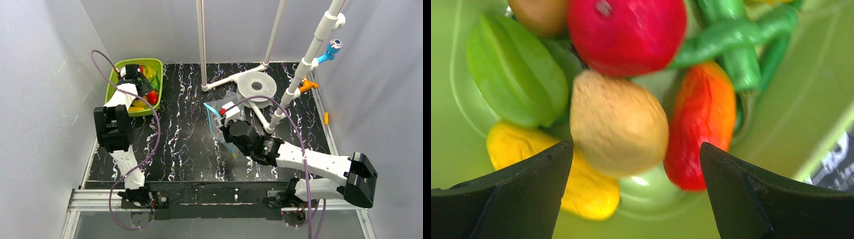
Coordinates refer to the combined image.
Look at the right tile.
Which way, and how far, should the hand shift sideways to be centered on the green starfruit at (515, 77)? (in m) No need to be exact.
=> Laterally, the green starfruit at (515, 77) lies away from the gripper tips by 0.08 m to the left.
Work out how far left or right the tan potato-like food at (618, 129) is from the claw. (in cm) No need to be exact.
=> The off-center distance of the tan potato-like food at (618, 129) from the gripper centerline is 1 cm to the left.
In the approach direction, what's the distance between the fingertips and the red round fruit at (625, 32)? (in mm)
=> Ignoring sideways offset, the red round fruit at (625, 32) is ahead of the fingertips along the gripper's axis by 31 mm.
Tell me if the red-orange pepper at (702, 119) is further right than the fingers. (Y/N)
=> Y
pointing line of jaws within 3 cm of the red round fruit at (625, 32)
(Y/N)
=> N
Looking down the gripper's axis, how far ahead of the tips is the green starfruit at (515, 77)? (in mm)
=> The approach-axis offset between the TCP and the green starfruit at (515, 77) is 35 mm.
